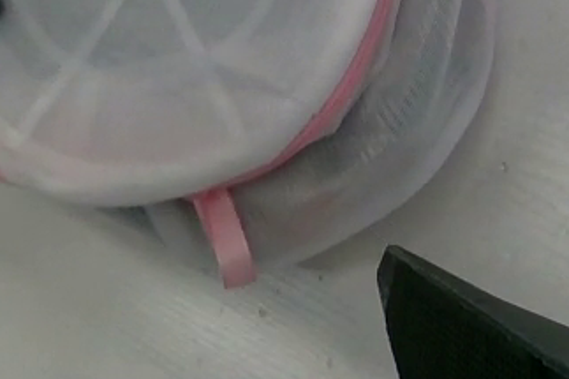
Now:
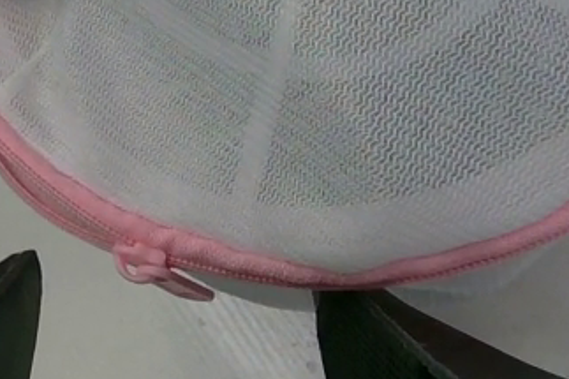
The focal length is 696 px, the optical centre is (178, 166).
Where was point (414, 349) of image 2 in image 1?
on the gripper
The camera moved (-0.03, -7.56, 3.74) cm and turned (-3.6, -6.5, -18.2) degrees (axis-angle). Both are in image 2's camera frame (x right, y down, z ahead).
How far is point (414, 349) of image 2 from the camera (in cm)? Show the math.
In image 1: it moves with the camera, so can't triangulate
Estimated depth ~ 9.0 cm
